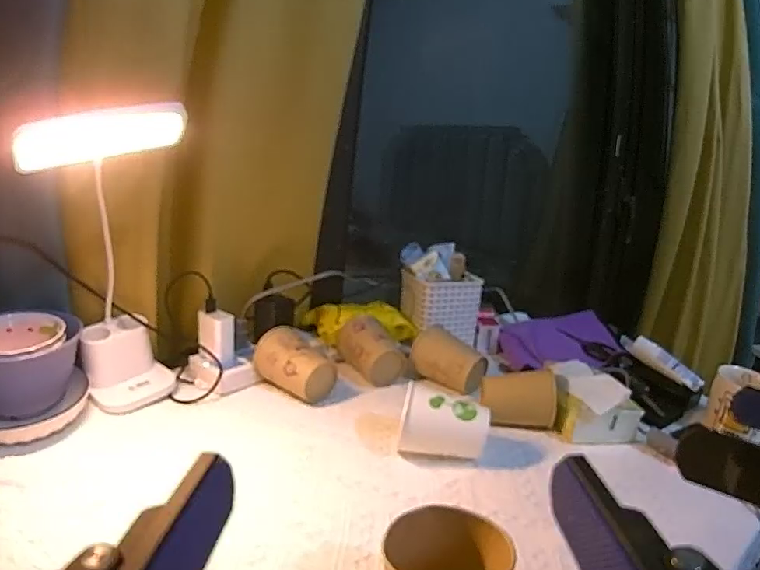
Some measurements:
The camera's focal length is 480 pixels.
vertically in the picture, does the brown paper cup at (446, 559) go down or up to reach the white cup at (441, 422)?
(a) up (b) down
(a)
Is the white cup at (441, 422) less than 7 inches wide from edge to edge?
(a) No (b) Yes
(b)
is the white cup at (441, 422) farther from the camera than the brown paper cup at (446, 559) or closer? choose one please
(a) closer (b) farther
(b)
